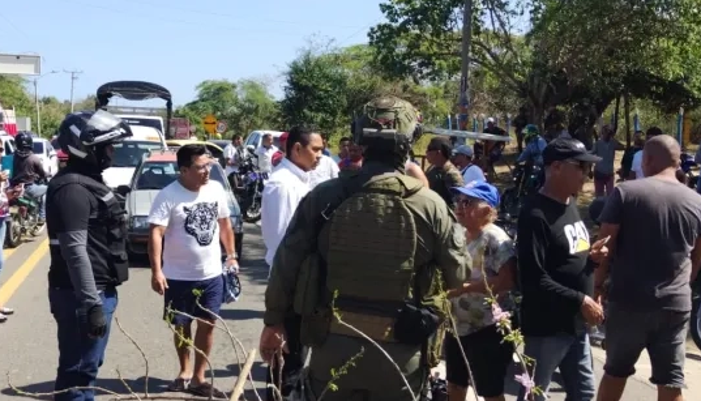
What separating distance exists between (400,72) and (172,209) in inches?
667

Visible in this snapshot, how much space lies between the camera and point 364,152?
330cm

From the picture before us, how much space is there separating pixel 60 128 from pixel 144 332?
3551 millimetres

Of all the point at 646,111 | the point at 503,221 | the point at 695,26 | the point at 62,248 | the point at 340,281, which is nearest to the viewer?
the point at 340,281

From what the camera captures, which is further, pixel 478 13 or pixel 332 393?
pixel 478 13

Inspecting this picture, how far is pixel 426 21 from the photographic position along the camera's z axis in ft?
68.3

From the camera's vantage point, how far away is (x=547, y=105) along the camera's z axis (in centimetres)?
2121

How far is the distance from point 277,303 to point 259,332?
13.8 feet

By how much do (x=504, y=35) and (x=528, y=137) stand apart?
501cm

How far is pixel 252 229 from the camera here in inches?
606

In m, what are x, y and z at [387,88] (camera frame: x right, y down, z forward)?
(1.56, -4.82, 36.11)

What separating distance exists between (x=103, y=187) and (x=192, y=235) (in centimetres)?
112

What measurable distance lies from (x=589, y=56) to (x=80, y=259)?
51.3 ft

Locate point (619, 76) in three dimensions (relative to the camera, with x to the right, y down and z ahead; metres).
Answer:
(6.51, -3.01, 20.54)

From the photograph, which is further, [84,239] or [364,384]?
[84,239]

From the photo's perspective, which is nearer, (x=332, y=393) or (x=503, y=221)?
(x=332, y=393)

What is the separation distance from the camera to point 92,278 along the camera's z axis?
4.08m

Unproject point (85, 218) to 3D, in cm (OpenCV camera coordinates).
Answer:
(-130, 9, 408)

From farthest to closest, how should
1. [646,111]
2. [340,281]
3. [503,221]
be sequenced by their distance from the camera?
[646,111] > [503,221] > [340,281]

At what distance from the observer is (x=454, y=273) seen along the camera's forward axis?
3.20 m

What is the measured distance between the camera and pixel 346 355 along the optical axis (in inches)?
125

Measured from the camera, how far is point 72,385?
4.21 m

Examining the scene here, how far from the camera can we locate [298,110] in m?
38.6
